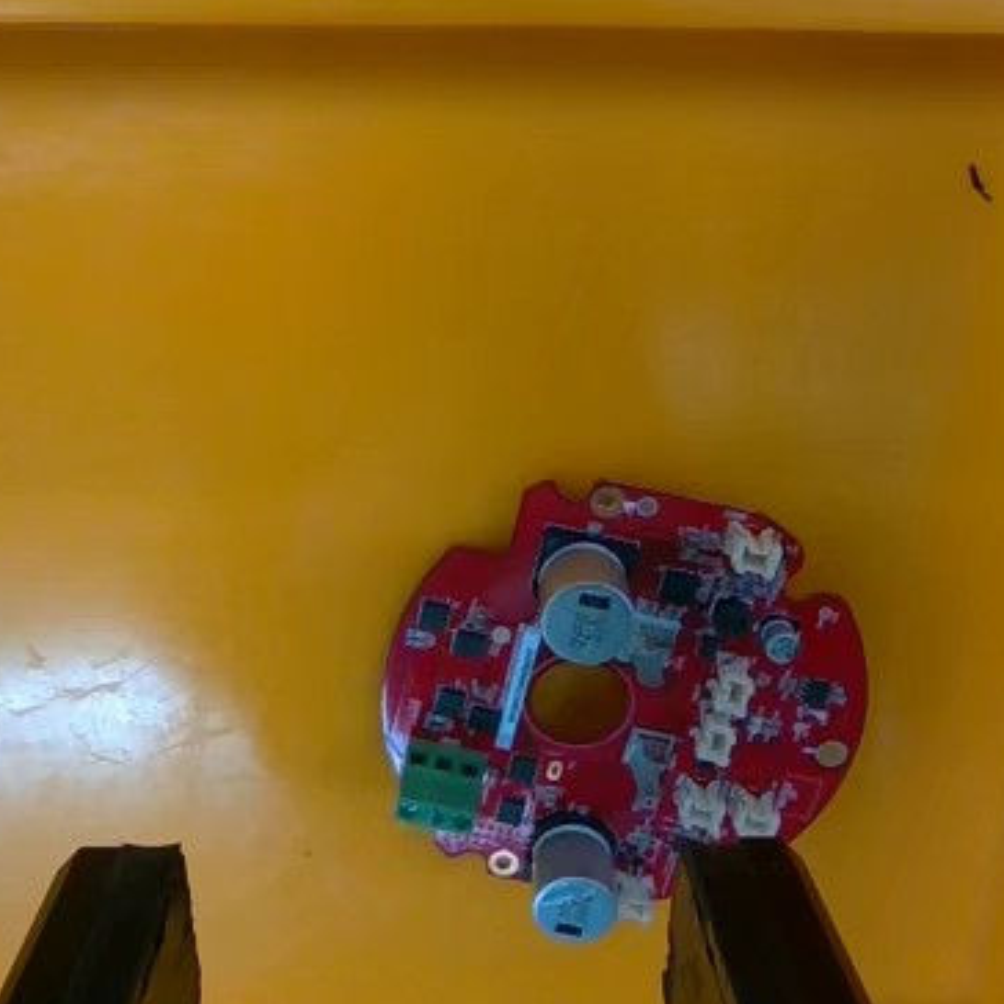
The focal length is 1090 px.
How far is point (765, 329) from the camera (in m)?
0.19
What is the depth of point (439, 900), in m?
0.23
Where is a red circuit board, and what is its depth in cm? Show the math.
Location: (473, 652)
Opposite edges: (401, 621), (848, 764)
Size in the image = √((848 − 401)² + (764 − 621)²) = 469 px
Physical size ≈ 9.3 cm
Depth = focal length × physical size ÷ size in the image = 1090 × 9.3 ÷ 469 = 21.6 cm
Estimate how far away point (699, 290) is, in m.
0.19
